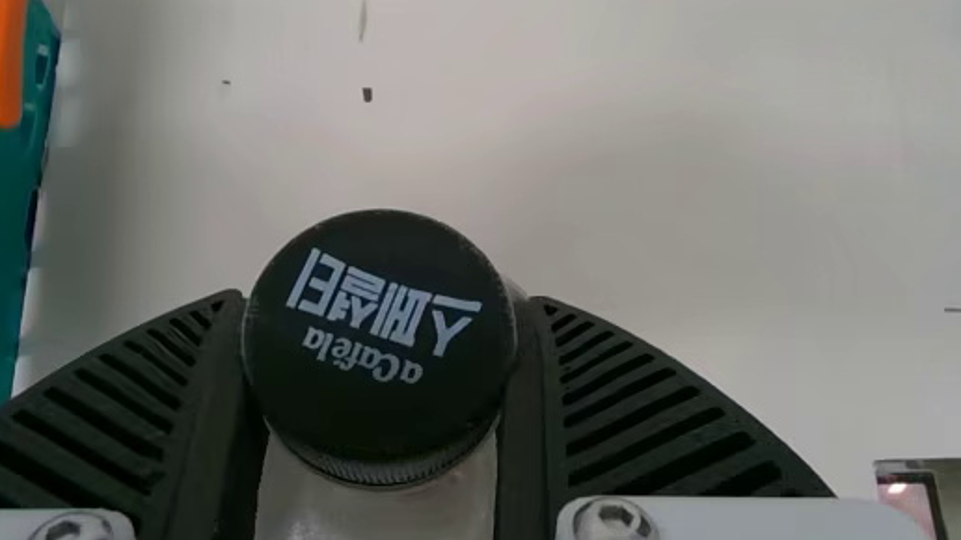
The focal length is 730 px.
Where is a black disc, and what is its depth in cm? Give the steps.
Location: (382, 321)
Edges: (335, 477), (417, 216)
Span in the image = √((417 - 335)² + (477 - 216)²) = 274 px
Physical span ≈ 4.0 cm
Depth = focal length · physical span / span in the image = 730 · 4.0 / 274 = 10.7 cm
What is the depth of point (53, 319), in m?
0.271
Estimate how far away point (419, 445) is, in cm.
9.9
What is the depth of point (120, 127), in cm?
29.5
